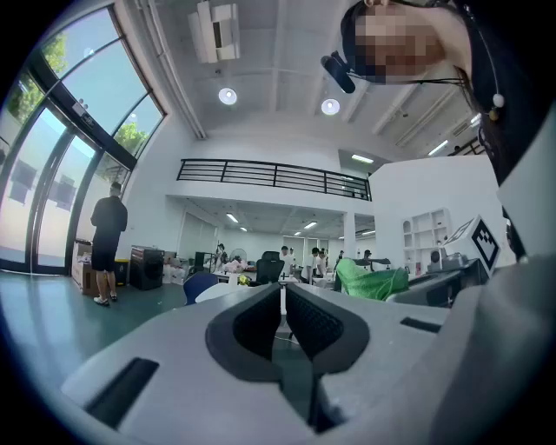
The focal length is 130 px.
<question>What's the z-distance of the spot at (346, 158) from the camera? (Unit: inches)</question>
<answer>210.1</answer>
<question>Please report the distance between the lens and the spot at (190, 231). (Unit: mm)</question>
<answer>4601</answer>
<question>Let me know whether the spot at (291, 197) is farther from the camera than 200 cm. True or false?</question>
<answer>true</answer>
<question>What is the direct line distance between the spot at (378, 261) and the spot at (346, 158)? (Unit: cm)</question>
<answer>480.2</answer>
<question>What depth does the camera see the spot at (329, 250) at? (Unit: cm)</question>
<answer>647.1</answer>
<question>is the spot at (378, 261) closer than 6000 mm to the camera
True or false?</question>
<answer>true</answer>
